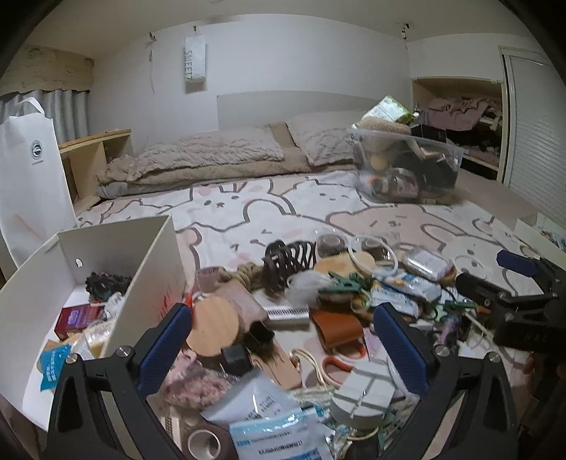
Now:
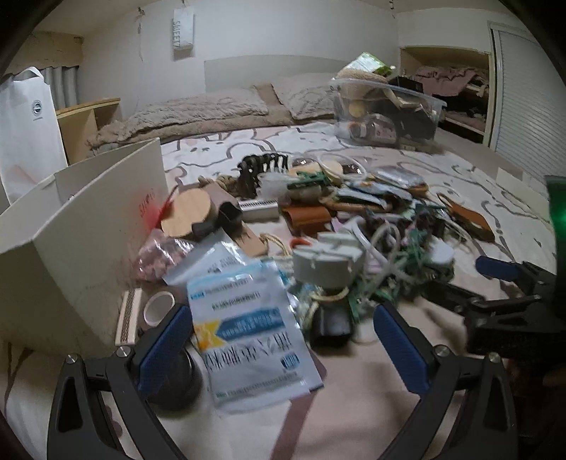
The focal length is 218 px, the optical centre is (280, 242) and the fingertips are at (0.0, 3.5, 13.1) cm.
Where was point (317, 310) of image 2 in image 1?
[351, 446]
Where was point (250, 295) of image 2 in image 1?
[293, 444]
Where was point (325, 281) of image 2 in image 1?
[360, 426]
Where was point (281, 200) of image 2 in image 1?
[311, 304]
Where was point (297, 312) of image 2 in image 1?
[333, 449]
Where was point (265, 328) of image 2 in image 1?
out of view
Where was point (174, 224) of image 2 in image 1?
[200, 339]
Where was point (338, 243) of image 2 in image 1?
[372, 379]
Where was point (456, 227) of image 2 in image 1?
[481, 328]
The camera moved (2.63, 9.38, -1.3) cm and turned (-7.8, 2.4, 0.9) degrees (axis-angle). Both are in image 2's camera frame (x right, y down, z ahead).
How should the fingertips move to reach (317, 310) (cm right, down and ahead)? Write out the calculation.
Match in image 1: (351, 446)
Lens distortion: too large to triangulate
Depth by eye ≈ 13.6 cm
Right of the camera ≈ 2.4 cm
Down from the camera ≈ 4.4 cm
From the fingertips = (right, down, depth) − fingertips = (2.4, 4.4, 13.6) − (0.0, 3.5, 13.1) = (2.4, 0.9, 0.5) cm
Between the fingers? maybe
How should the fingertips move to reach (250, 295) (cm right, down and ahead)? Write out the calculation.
Match in image 1: (293, 444)
Lens distortion: too large to triangulate
Depth by eye ≈ 13.6 cm
Right of the camera = (x − centre x) × depth ÷ focal length = (250 − 280) × 13.6 ÷ 218 = -1.9 cm
Down from the camera = (y − centre y) × depth ÷ focal length = (295 − 242) × 13.6 ÷ 218 = 3.3 cm
From the fingertips = (right, down, depth) − fingertips = (-1.9, 3.3, 13.6) − (0.0, 3.5, 13.1) = (-1.9, -0.2, 0.5) cm
Between the fingers? maybe
